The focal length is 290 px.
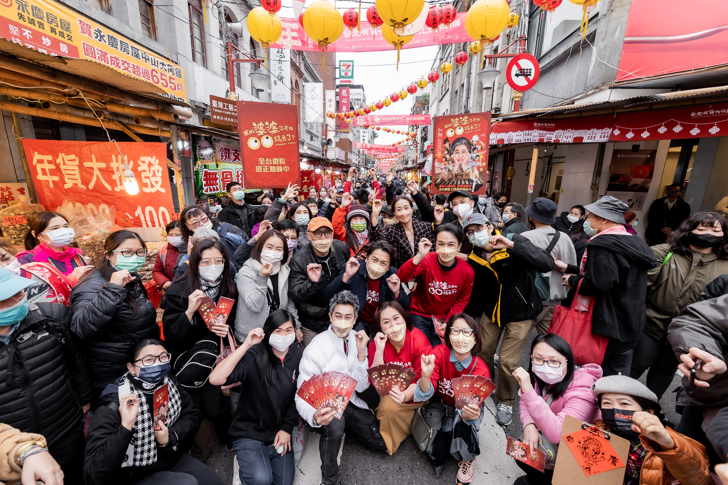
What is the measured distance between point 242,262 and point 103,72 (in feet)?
9.21

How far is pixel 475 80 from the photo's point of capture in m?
17.3

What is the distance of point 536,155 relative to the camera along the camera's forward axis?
262 inches

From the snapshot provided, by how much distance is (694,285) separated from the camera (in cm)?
272

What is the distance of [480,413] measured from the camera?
2.41m

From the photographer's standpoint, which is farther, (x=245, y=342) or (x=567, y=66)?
(x=567, y=66)

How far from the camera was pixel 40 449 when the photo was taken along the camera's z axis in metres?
1.40

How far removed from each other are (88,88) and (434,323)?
17.2 feet

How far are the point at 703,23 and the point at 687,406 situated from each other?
24.1ft

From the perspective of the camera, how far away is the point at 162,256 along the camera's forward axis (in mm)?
3932

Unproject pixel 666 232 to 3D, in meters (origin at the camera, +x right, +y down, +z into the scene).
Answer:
(5.97, -0.20, 5.64)

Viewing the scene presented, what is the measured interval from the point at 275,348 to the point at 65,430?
1.40 m

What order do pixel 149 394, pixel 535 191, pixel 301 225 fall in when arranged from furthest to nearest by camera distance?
pixel 535 191, pixel 301 225, pixel 149 394

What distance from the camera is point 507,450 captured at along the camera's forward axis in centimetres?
201

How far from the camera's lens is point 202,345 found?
2.68 meters

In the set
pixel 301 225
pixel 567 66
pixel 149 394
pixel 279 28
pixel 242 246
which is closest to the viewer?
pixel 149 394

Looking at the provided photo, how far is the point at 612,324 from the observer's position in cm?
264

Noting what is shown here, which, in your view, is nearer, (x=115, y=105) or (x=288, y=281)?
(x=288, y=281)

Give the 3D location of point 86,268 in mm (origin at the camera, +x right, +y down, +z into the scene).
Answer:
(-2688, 254, 2766)

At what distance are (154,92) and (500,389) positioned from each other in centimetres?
628

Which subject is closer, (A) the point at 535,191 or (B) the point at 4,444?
(B) the point at 4,444

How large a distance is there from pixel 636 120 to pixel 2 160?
1096 cm

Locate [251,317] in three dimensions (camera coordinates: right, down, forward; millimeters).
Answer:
(-1149, 771, 2922)
